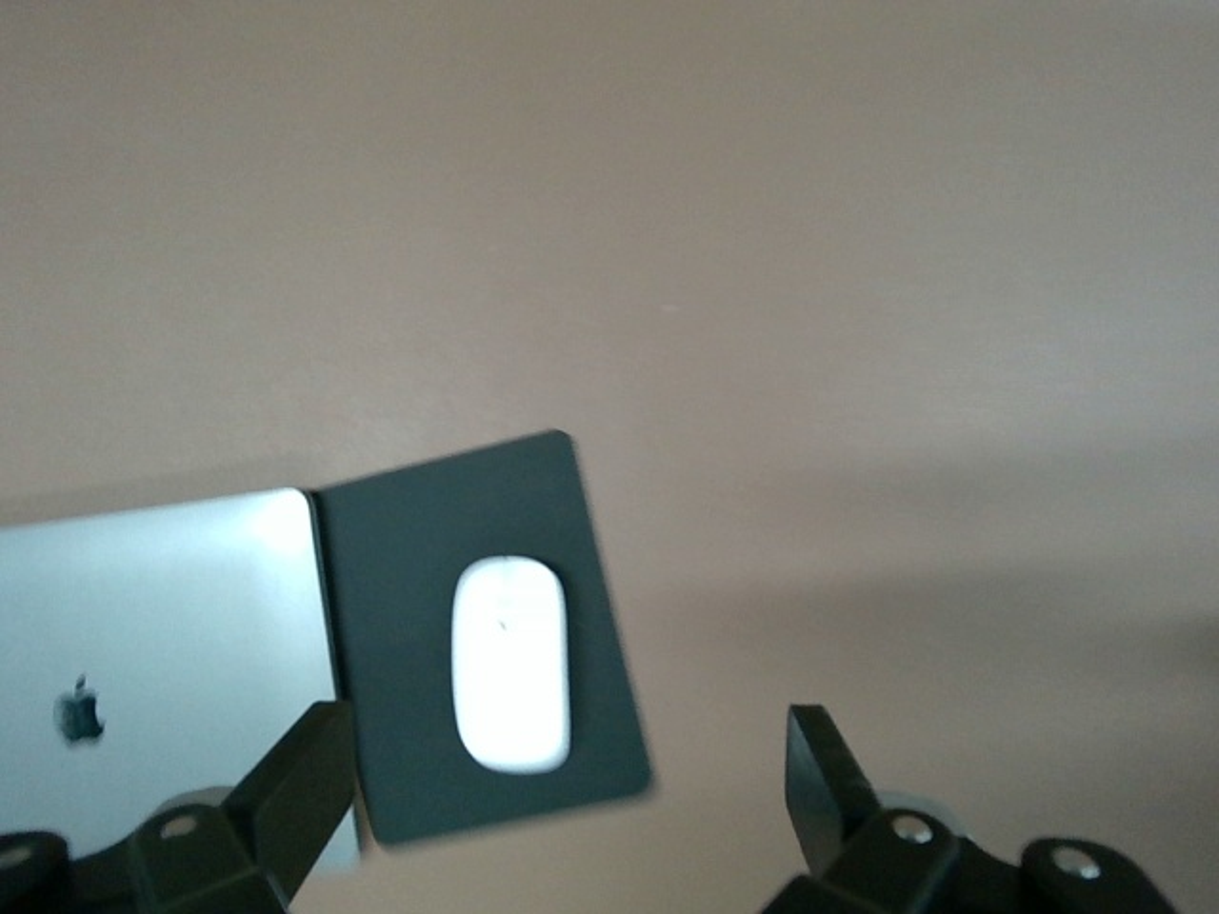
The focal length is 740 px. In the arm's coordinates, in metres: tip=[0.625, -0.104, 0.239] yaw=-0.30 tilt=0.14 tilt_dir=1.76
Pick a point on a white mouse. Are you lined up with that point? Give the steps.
White mouse: at (509, 614)
Spot straight below the gripper: (626, 594)
Gap right in the image ~ -0.062 m
Gap up in the image ~ -0.008 m
Image right, in the arm's axes = (cos(yaw), sin(yaw)) = (cos(-0.30), sin(-0.30)) = (0.955, -0.296)
Image up, in the arm's axes = (-sin(yaw), cos(yaw)) = (0.296, 0.955)
Move = gap right * image right + gap up * image up = -0.062 * (0.955, -0.296) + (-0.008) * (0.296, 0.955) = (-0.062, 0.011) m
New position = tip + move = (0.625, -0.104) + (-0.062, 0.011) = (0.563, -0.093) m
Distance to move = sqrt((-0.062)**2 + 0.011**2) = 0.063 m
Lined up (within 0.02 m)? 0.063 >= 0.02, so no
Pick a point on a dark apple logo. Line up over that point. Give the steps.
Dark apple logo: at (79, 722)
Spot straight below the gripper: (626, 594)
Gap right in the image ~ -0.309 m
Gap up in the image ~ -0.070 m
Image right, in the arm's axes = (cos(yaw), sin(yaw)) = (cos(-0.30), sin(-0.30)) = (0.955, -0.296)
Image up, in the arm's axes = (-sin(yaw), cos(yaw)) = (0.296, 0.955)
Move = gap right * image right + gap up * image up = -0.309 * (0.955, -0.296) + (-0.070) * (0.296, 0.955) = (-0.316, 0.025) m
New position = tip + move = (0.625, -0.104) + (-0.316, 0.025) = (0.309, -0.079) m
Distance to move = sqrt((-0.316)**2 + 0.025**2) = 0.317 m
Lined up to begin with (within 0.02 m)? 0.317 >= 0.02, so no
